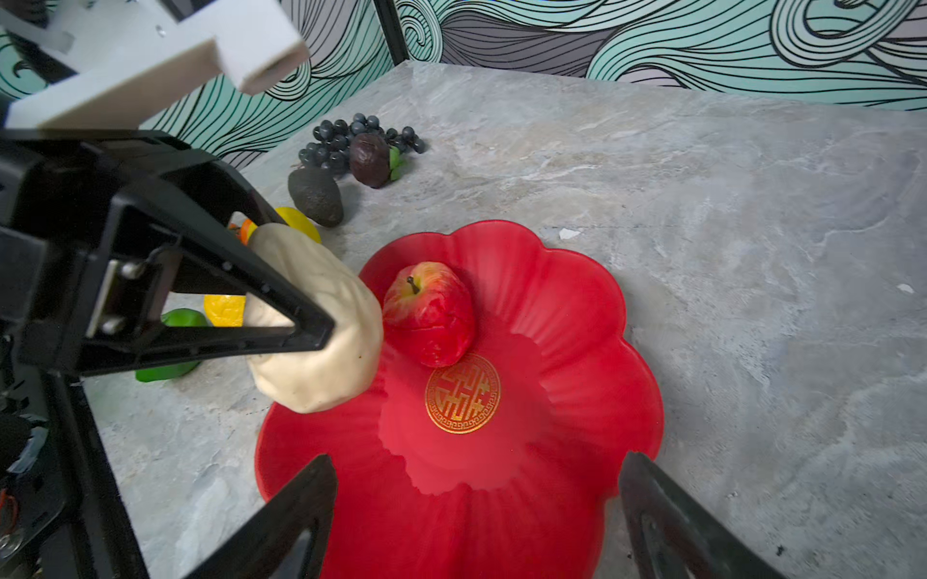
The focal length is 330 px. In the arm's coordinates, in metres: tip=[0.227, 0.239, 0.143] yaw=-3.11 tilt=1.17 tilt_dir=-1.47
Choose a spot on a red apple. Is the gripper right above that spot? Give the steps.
Red apple: pixel (429, 324)
Where the gripper would land: (509, 523)
Error right in the picture ≈ -0.043 m
Error up in the picture ≈ 0.103 m
Picture right, in the arm's axes = (cos(yaw), sin(yaw)) = (cos(-3.11), sin(-3.11)) = (-1.000, -0.032)
Picture up, in the arm's axes = (-sin(yaw), cos(yaw)) = (0.032, -1.000)
Move = error right * picture right + error up * picture up = -0.043 * (-1.000, -0.032) + 0.103 * (0.032, -1.000) = (0.046, -0.102) m
Target = tip + move = (0.227, 0.239) + (0.046, -0.102) = (0.273, 0.137) m
Length of the move = sqrt(0.046^2 + (-0.102)^2) = 0.112 m
Lined up (within 0.02 m)? 0.112 >= 0.02, so no
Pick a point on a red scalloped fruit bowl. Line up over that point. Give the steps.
Red scalloped fruit bowl: pixel (487, 501)
Where the gripper would land: (509, 523)
Error right in the picture ≈ -0.014 m
Error up in the picture ≈ 0.012 m
Picture right, in the arm's axes = (cos(yaw), sin(yaw)) = (cos(-3.11), sin(-3.11)) = (-1.000, -0.032)
Picture up, in the arm's axes = (-sin(yaw), cos(yaw)) = (0.032, -1.000)
Move = error right * picture right + error up * picture up = -0.014 * (-1.000, -0.032) + 0.012 * (0.032, -1.000) = (0.014, -0.012) m
Target = tip + move = (0.227, 0.239) + (0.014, -0.012) = (0.241, 0.227) m
Length of the move = sqrt(0.014^2 + (-0.012)^2) = 0.018 m
Lined up before moving (within 0.02 m)? 0.018 < 0.02, so yes
